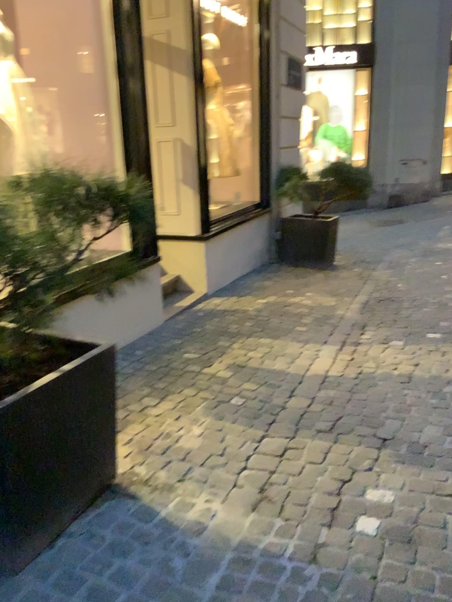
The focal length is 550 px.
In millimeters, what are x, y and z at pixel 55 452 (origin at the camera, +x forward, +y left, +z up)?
(1851, 579, -514)

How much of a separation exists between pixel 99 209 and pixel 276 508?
1.32 m

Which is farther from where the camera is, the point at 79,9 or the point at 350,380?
the point at 79,9

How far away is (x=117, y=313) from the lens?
12.2ft

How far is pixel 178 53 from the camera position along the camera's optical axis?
15.5 feet

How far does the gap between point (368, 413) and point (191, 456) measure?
0.97 metres

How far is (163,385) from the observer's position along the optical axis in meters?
3.21

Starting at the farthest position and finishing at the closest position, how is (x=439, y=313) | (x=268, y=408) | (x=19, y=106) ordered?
(x=439, y=313), (x=19, y=106), (x=268, y=408)

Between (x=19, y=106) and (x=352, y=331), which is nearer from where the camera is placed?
(x=19, y=106)

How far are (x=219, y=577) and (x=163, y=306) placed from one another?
305cm

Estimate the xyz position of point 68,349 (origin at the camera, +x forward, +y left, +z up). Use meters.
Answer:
(1.98, 0.57, -0.18)

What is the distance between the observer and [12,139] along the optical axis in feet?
10.6

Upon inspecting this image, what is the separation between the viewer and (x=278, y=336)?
13.4 feet

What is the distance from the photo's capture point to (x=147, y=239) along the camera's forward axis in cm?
208

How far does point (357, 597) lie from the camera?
1625 mm

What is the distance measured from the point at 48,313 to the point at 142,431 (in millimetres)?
1250

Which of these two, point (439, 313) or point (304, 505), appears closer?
point (304, 505)

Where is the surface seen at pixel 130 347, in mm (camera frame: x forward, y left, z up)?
(3733, 657, -317)

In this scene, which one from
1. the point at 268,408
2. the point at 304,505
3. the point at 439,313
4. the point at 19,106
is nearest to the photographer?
the point at 304,505

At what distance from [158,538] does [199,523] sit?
0.17 meters

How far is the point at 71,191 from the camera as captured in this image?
2.03m

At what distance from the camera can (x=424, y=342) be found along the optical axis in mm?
3875

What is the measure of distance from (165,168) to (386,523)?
377 cm
